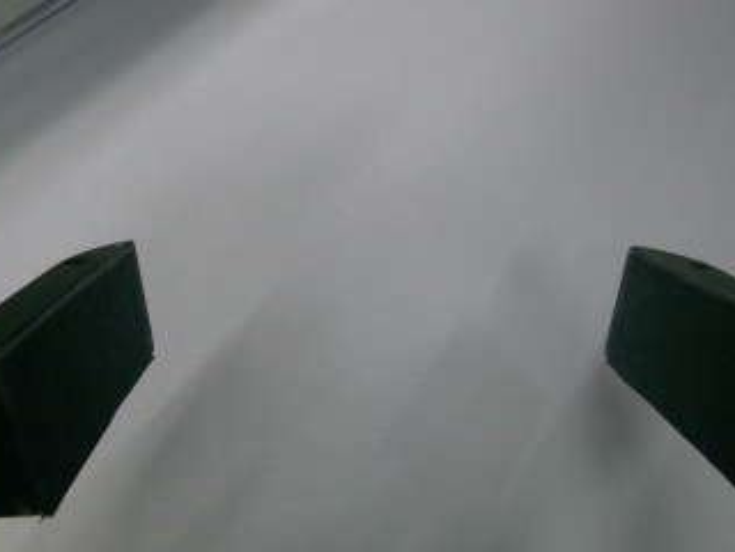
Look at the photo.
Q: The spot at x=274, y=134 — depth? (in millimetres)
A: Its depth is about 147mm.
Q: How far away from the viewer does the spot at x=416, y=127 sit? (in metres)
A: Its depth is about 0.148m.
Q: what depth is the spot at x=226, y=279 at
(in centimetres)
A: Roughly 12.7cm.
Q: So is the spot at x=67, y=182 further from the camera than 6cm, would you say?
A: yes
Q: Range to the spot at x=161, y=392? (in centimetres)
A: About 11.5cm from the camera.
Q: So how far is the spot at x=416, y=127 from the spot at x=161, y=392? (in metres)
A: It's about 0.101m.
